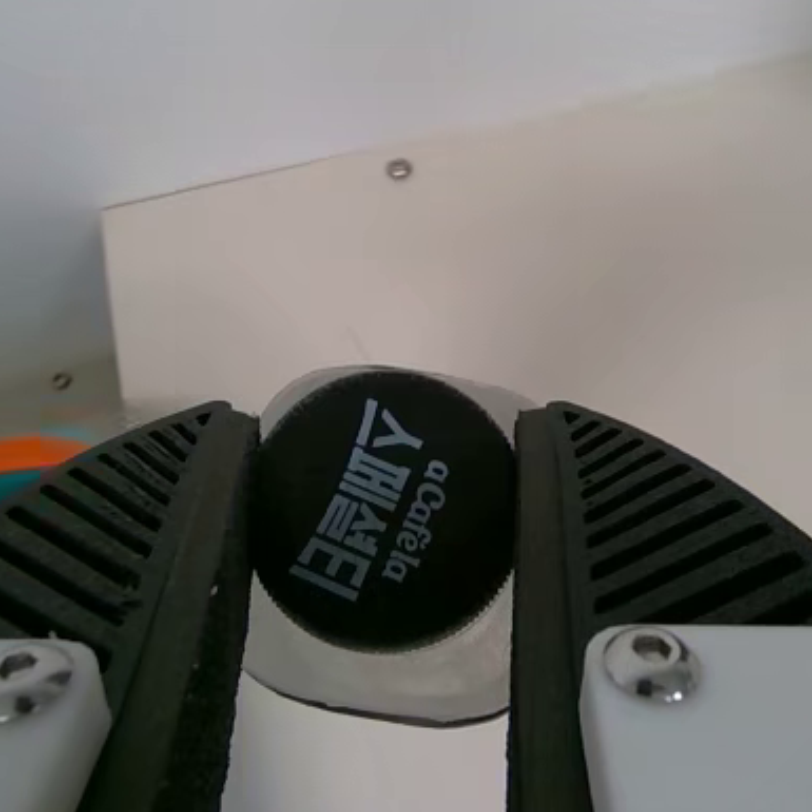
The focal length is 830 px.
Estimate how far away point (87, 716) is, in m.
0.065
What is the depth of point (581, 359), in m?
0.424
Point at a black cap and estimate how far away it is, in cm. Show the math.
Location: (382, 530)
Edges: (381, 372), (381, 648)
Apparent size = 648 − 372 = 276 px
Physical size ≈ 3.7 cm
Distance = focal length × physical size / apparent size = 830 × 3.7 / 276 = 11.1 cm
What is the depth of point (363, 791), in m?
0.343
